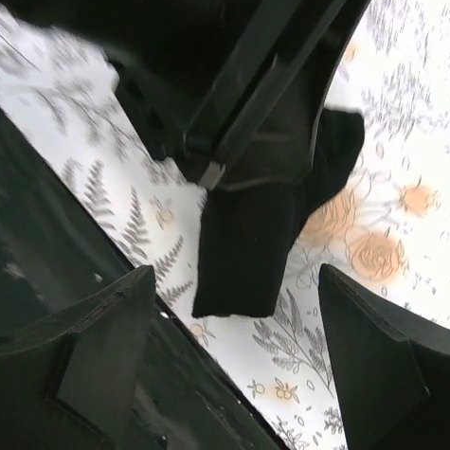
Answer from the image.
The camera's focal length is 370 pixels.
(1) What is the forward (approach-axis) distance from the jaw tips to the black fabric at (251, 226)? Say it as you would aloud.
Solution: One inch
